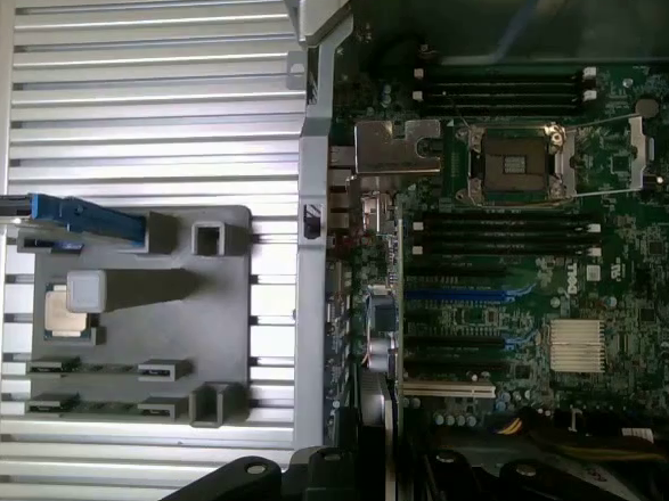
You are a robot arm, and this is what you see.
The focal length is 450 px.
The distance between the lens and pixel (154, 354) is 16.8 in.
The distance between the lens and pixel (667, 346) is 14.8 in.
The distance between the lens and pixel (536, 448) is 12.8 in.
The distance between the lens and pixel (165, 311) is 16.9 in.
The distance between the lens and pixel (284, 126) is 16.9 in.
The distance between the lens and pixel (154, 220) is 15.9 in.
